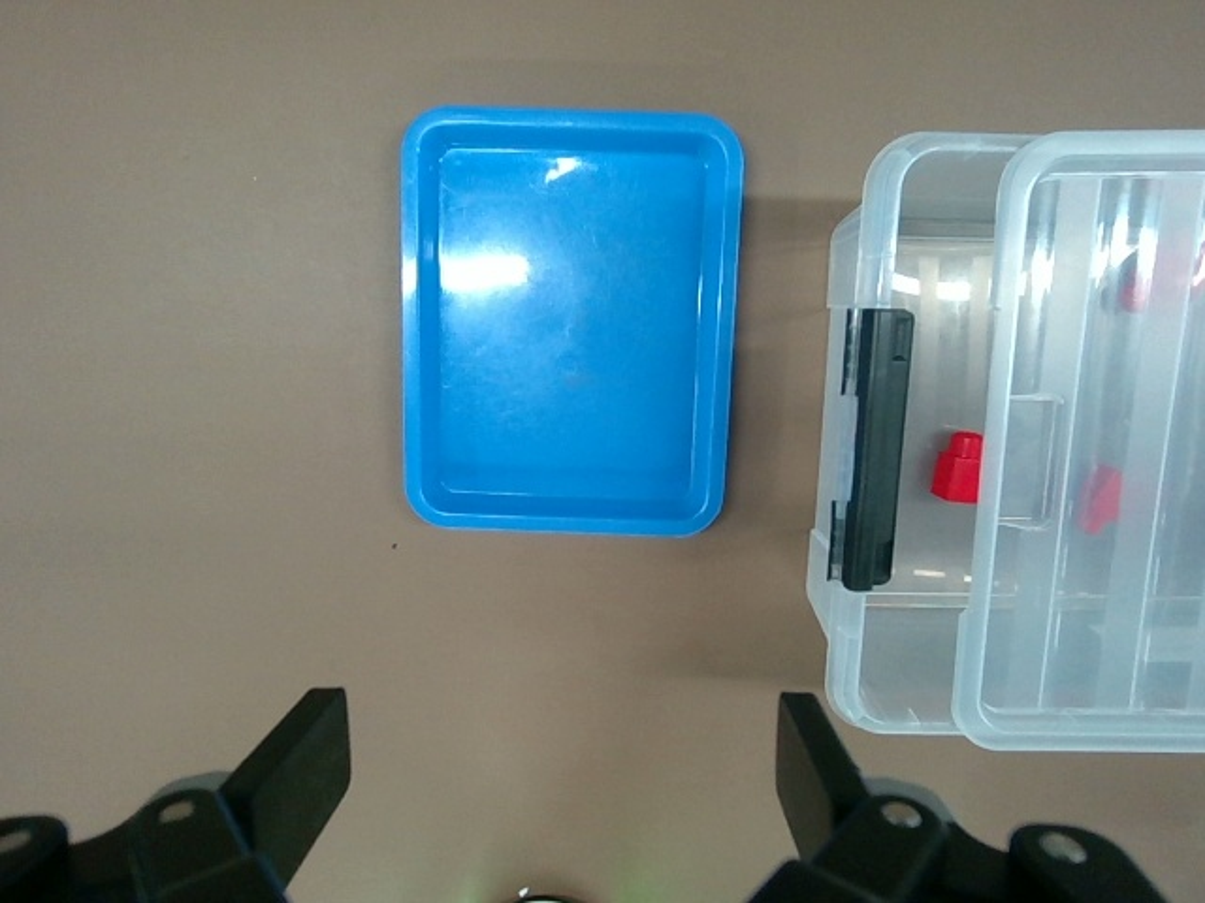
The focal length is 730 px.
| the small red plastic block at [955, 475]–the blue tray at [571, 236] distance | 37.0 cm. |
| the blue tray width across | 26.3 cm. |
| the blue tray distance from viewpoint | 59.4 cm. |
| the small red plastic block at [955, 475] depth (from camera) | 59.5 cm. |
